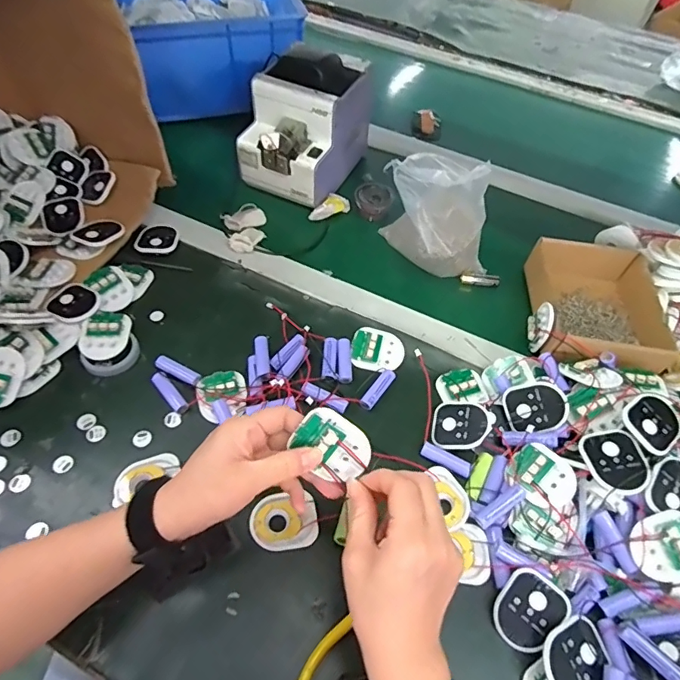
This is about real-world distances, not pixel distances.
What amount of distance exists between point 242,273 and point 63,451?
0.897ft

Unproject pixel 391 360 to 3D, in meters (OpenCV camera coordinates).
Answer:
(0.056, 0.022, 0.531)

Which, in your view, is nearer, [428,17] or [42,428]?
[42,428]

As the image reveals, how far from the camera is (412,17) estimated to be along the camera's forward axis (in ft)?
3.549

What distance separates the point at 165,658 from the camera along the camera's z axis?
1.200ft

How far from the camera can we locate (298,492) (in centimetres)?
36.4

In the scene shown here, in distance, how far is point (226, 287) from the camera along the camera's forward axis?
0.586m

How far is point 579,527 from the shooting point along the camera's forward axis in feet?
1.390

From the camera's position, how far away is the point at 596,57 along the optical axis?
1.037 m

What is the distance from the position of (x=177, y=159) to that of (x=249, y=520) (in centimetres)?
64.0

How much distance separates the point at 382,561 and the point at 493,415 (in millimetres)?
240

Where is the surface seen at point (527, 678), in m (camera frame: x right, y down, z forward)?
(0.143, 0.259, 0.371)

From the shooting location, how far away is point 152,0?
0.859 m

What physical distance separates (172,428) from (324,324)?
0.649 feet

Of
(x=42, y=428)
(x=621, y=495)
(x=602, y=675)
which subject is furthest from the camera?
(x=42, y=428)

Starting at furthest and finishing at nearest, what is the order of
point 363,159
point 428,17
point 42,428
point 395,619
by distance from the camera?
point 428,17 > point 363,159 > point 42,428 > point 395,619

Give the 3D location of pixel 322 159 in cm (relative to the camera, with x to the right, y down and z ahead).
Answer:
(-2.3, -23.6, 63.1)

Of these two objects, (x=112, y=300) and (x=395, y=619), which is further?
(x=112, y=300)

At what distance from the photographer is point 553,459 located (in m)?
0.443

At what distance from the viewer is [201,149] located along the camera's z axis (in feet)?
2.694

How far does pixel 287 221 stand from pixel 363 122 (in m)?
0.189

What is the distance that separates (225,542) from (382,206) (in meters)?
0.469

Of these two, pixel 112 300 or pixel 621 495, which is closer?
pixel 621 495
